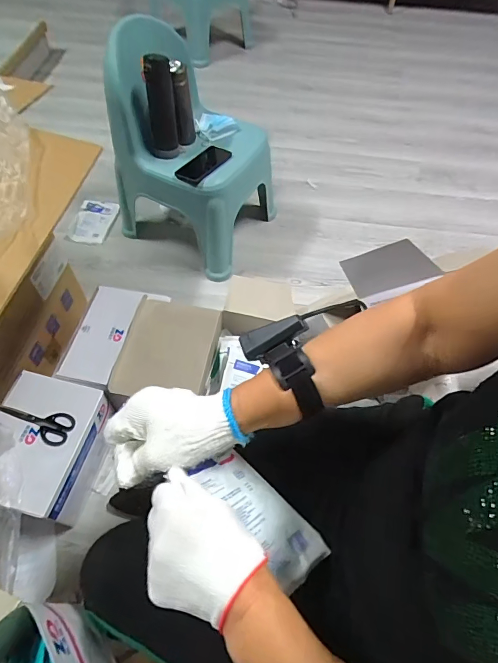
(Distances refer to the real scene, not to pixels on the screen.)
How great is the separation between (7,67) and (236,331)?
179.7 cm

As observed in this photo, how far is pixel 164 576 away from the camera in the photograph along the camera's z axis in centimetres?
29.9

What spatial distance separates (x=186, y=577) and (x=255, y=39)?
2.72m

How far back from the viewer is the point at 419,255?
770 mm

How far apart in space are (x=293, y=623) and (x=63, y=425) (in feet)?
2.26

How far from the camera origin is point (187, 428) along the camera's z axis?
0.37 m

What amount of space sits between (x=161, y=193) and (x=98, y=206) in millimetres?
413

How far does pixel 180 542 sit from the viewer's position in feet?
1.02

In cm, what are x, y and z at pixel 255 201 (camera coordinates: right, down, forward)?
(2.5, -49.9, 152.0)

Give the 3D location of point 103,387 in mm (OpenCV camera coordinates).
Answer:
(-326, 126, 888)

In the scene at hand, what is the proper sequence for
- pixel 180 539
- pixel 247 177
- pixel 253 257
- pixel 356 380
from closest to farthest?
1. pixel 180 539
2. pixel 356 380
3. pixel 247 177
4. pixel 253 257

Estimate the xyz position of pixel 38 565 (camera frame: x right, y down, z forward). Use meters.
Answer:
(-0.469, 0.520, 0.882)

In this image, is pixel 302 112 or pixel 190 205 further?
pixel 302 112

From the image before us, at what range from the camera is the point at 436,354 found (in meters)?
0.34

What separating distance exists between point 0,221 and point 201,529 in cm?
54.1

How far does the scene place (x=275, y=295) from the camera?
1082 millimetres

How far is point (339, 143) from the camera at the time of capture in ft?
5.82

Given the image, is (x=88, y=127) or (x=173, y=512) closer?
(x=173, y=512)

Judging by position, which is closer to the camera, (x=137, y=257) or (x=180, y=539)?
(x=180, y=539)

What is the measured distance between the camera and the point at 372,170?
5.614 feet

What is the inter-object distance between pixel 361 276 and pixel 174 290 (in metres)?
0.65

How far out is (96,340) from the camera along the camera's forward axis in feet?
3.12

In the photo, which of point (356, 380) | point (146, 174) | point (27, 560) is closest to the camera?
point (356, 380)
